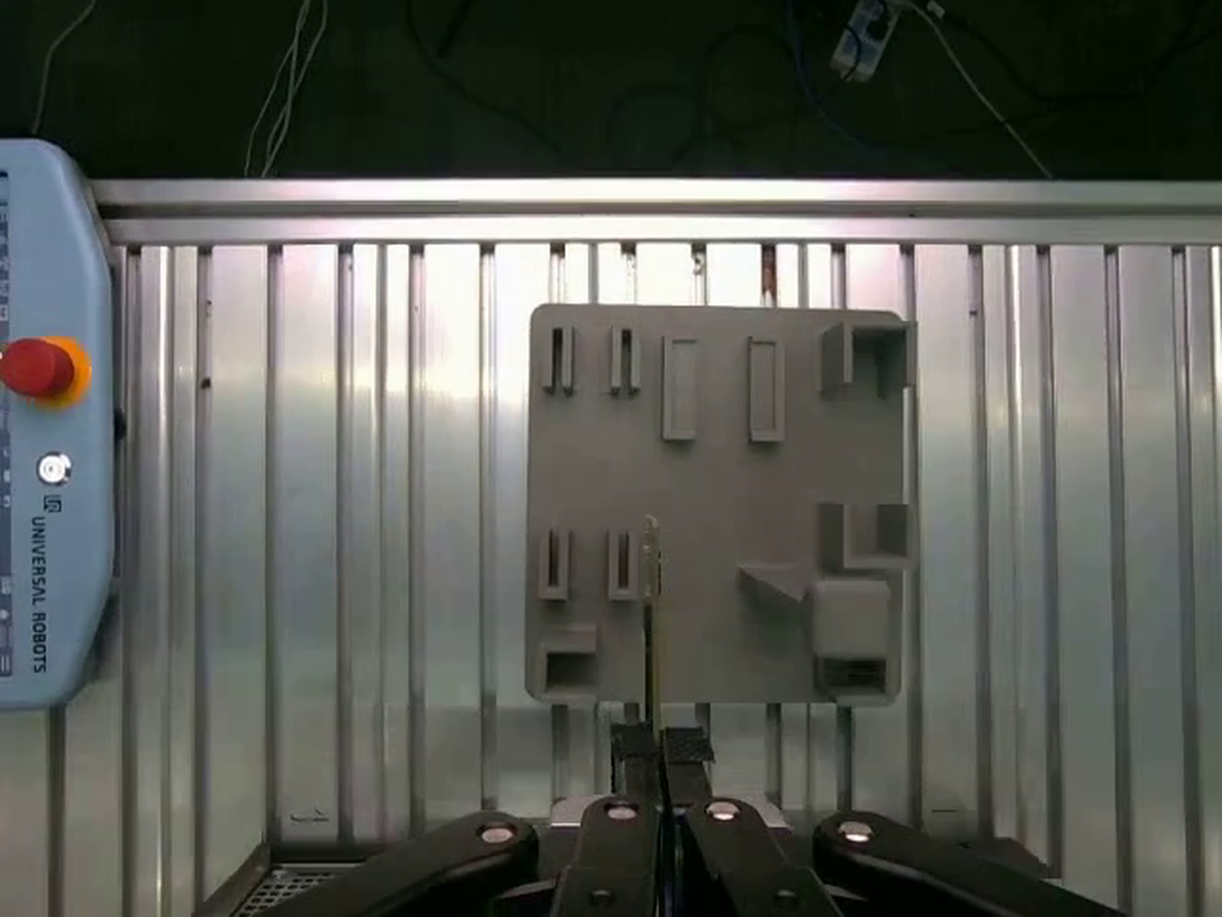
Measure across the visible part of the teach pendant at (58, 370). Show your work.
True size ≈ 28.9 cm
Endpoints: (58, 148), (58, 703)
Size in pixels = 703 - 148 = 555 px
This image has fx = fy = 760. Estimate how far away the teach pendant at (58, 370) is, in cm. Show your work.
Distance = focal length × true size / size in pixels = 760 × 28.9 / 555 = 39.6 cm
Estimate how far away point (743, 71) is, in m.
1.266
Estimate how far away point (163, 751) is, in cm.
41.6
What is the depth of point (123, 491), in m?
0.418
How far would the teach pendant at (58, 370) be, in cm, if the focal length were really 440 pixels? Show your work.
Distance = focal length × true size / size in pixels = 440 × 28.9 / 555 = 22.9 cm
